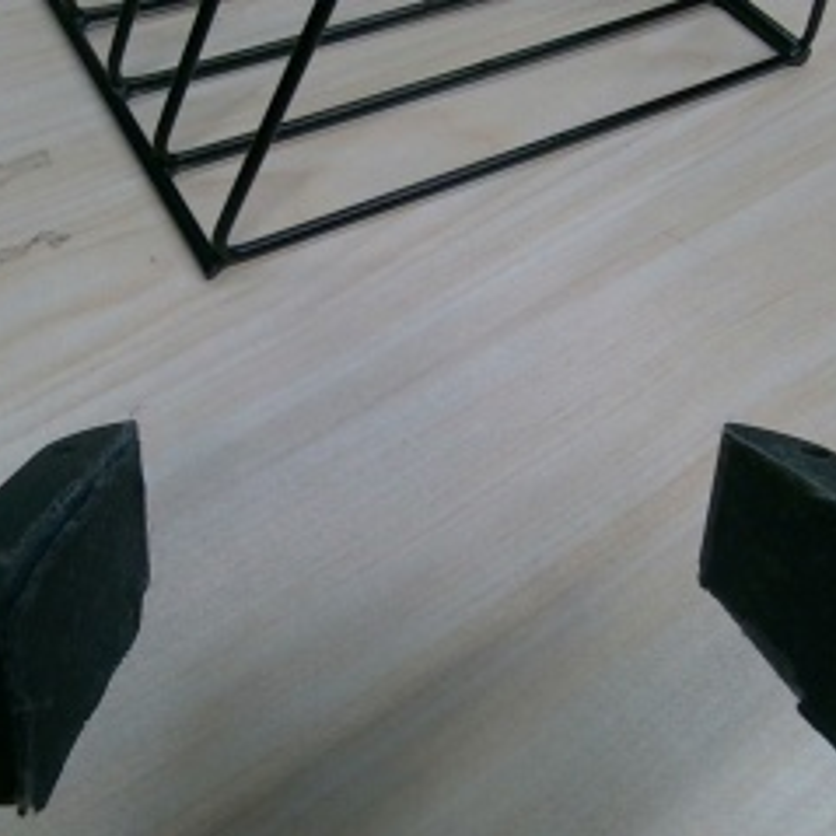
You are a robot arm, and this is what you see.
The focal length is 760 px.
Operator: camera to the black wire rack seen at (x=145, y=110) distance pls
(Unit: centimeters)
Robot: 19.6 centimeters
